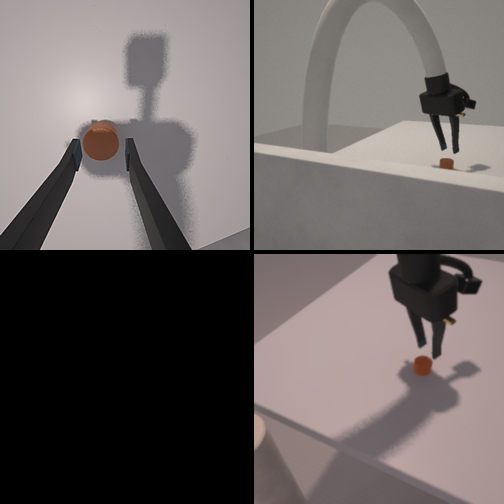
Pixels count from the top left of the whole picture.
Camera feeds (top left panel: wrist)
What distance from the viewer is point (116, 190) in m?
0.182

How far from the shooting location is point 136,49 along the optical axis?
0.144 meters

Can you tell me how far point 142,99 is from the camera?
0.516 feet

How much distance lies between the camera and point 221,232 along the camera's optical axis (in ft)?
0.704

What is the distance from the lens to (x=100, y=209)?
7.38 inches

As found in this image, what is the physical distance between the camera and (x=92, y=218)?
19.0cm

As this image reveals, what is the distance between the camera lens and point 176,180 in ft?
0.613

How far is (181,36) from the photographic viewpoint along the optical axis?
0.479 ft

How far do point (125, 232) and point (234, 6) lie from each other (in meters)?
0.281

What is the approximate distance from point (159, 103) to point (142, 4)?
9.3cm

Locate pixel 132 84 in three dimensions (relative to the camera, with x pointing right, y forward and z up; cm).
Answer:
(0.7, 15.2, 4.2)

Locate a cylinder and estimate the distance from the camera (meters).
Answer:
(101,141), 0.139 meters

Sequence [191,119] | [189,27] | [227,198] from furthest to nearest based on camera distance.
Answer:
[227,198], [191,119], [189,27]

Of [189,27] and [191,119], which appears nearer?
[189,27]

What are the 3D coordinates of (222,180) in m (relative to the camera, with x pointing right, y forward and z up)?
(0.119, 0.193, -0.068)

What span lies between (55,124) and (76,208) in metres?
0.115

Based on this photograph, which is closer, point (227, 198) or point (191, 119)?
point (191, 119)

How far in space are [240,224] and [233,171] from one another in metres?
0.084
